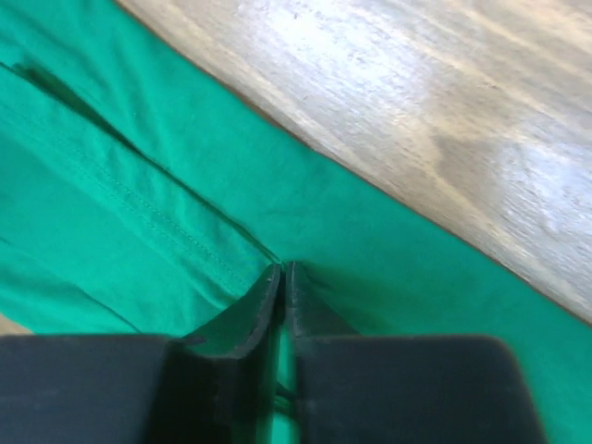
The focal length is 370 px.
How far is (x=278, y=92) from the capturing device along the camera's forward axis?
0.140 m

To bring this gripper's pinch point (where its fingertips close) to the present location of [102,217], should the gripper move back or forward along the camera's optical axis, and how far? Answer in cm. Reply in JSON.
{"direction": "forward", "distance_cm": 3.8}

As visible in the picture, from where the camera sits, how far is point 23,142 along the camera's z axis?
188mm

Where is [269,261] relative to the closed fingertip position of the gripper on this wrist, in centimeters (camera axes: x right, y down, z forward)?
(-0.7, -0.4, 0.6)

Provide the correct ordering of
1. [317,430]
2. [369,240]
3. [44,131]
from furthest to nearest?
[44,131]
[369,240]
[317,430]

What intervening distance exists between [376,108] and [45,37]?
0.498 feet

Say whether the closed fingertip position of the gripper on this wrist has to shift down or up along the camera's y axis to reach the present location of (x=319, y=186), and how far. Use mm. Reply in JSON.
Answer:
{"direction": "up", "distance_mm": 34}

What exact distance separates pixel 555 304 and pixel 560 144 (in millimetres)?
54

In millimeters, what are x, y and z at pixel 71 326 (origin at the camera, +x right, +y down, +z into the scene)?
(-135, 61, 216)

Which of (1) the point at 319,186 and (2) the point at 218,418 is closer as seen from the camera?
(2) the point at 218,418

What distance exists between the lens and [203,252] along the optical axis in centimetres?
16.6

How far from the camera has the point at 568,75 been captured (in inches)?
4.14

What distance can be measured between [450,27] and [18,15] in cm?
18.3

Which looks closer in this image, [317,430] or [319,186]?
[317,430]

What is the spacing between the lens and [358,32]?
124 mm

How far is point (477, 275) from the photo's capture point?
0.427 feet

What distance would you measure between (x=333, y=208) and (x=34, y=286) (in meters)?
0.193

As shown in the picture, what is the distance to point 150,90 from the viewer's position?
15.4 cm

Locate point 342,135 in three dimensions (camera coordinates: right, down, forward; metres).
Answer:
(0.017, -0.033, 0.136)

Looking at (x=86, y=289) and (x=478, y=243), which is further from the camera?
(x=86, y=289)

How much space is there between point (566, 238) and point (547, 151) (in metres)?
0.029

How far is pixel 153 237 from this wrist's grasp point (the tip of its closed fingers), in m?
0.070

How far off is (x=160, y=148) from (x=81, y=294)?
0.106m

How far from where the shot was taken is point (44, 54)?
0.166m

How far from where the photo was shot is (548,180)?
0.376 feet

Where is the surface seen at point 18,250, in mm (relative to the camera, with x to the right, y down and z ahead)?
(-165, 15, 214)

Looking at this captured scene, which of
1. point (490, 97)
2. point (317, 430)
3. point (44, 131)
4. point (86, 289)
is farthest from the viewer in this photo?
point (86, 289)
